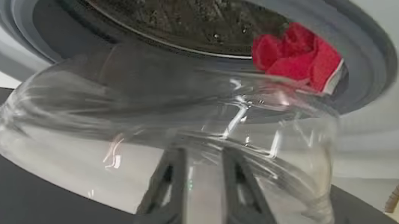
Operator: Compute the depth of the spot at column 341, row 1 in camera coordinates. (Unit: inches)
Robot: 8.0
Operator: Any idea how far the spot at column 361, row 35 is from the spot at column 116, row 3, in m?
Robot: 0.336
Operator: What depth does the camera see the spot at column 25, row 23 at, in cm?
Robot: 31.2
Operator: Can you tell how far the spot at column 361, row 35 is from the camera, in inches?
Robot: 8.9
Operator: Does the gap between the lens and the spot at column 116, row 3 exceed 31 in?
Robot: no
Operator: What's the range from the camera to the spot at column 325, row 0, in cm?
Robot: 20.5
